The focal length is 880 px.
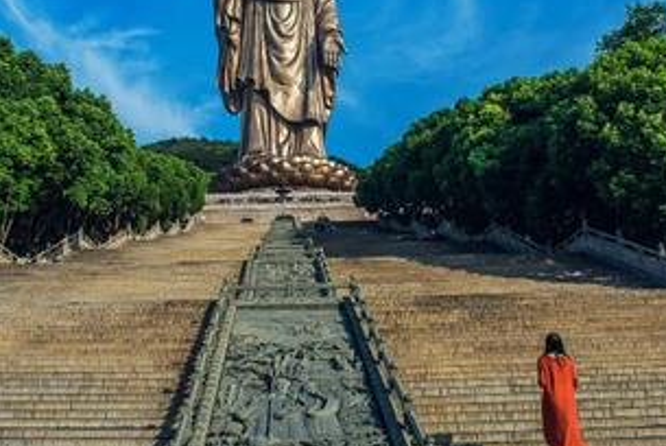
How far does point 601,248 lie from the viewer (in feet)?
85.0

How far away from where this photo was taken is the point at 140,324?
15.4m

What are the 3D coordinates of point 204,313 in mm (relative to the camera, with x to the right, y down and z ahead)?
(-2284, 1594, 15539)

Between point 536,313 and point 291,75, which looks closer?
point 536,313

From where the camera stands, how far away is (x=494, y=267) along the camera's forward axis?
84.8 ft

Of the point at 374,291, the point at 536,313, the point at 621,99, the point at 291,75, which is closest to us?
the point at 536,313

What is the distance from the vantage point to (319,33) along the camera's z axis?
57.0 m

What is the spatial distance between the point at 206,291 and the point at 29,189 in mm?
9923

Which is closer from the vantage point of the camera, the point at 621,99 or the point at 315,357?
the point at 315,357

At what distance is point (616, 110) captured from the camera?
75.9ft

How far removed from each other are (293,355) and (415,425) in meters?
3.19

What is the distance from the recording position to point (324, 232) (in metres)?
42.0

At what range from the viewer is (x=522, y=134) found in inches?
1157

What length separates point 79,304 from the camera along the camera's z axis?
1707cm

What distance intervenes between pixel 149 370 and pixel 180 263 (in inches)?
639

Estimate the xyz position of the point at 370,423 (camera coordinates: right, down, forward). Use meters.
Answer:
(0.41, 2.27, 10.19)

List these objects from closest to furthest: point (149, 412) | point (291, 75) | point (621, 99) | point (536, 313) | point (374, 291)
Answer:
point (149, 412) → point (536, 313) → point (374, 291) → point (621, 99) → point (291, 75)

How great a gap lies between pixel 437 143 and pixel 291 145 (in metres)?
19.8

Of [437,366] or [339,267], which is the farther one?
[339,267]

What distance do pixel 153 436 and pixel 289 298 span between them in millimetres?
4735

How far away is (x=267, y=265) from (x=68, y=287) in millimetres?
5438

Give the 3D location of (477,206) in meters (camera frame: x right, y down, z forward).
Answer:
(5.69, -0.67, 35.67)

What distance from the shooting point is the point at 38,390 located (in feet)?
39.9
